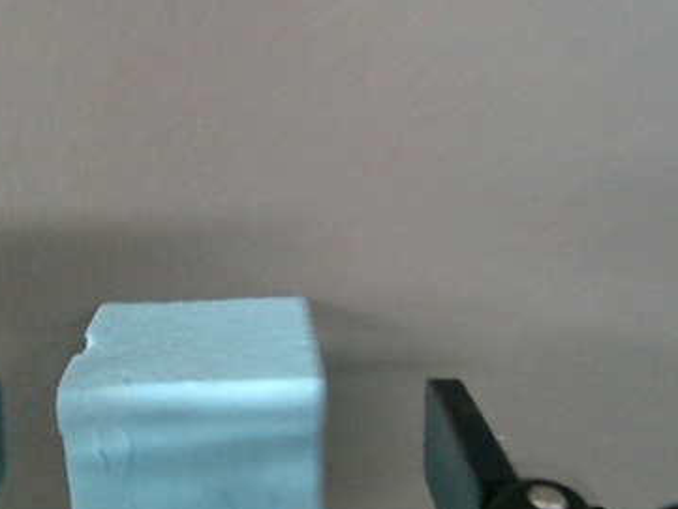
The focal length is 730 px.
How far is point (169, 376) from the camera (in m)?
0.157
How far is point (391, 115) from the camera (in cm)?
20.8
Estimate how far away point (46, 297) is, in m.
0.211
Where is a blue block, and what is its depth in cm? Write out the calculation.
Pixel: (192, 449)
Opposite edges: (65, 451), (324, 446)
Apparent size = √((324 - 65)² + (451 - 446)²) = 259 px
Physical size ≈ 5.5 cm
Distance = focal length × physical size / apparent size = 730 × 5.5 / 259 = 15.5 cm
